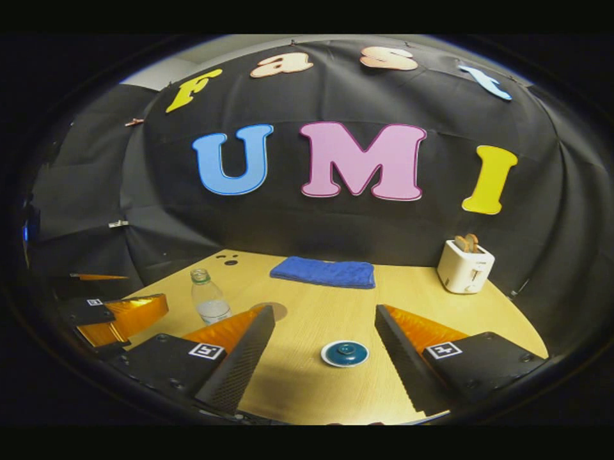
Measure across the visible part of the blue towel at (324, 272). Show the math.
Physical size ≈ 36.6 cm
Opposite edges: (274, 268), (373, 276)
Apparent size = √((373 - 274)² + (276 - 268)²) = 99 px
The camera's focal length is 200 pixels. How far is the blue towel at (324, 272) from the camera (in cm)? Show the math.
Depth = focal length × physical size / apparent size = 200 × 36.6 / 99 = 73.9 cm
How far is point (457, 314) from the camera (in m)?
0.468
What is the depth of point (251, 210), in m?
0.786
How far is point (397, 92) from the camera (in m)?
0.489
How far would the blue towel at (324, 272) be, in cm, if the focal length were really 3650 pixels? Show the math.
Depth = focal length × physical size / apparent size = 3650 × 36.6 / 99 = 1349.4 cm
